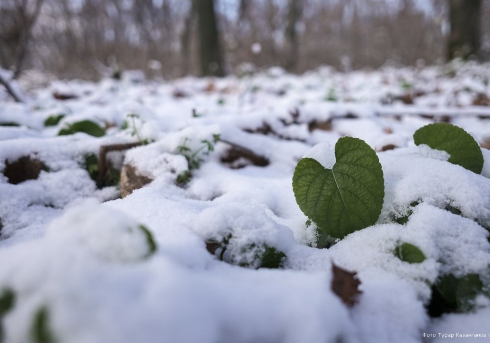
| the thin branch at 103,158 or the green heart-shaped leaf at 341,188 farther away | The thin branch |
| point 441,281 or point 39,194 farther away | Point 39,194 |
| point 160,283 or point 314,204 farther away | Point 314,204 |
